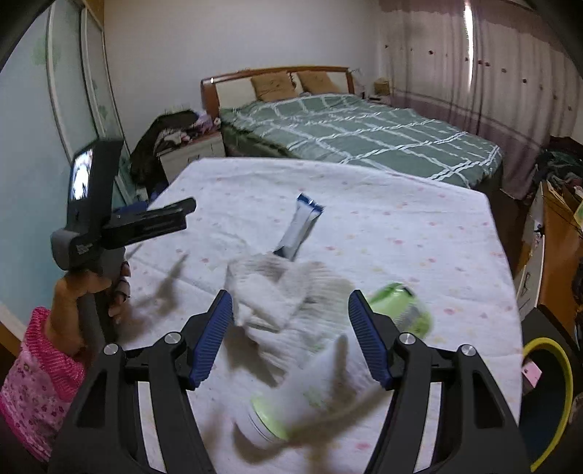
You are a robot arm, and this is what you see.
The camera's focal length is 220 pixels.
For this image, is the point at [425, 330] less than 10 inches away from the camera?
Yes.

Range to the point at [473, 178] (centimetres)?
~74 centimetres.

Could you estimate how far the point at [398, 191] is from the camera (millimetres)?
~332 millimetres.

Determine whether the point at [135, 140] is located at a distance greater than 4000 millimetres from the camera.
No.

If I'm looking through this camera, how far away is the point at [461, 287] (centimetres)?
~20 centimetres.

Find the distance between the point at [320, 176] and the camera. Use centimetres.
~38 centimetres.

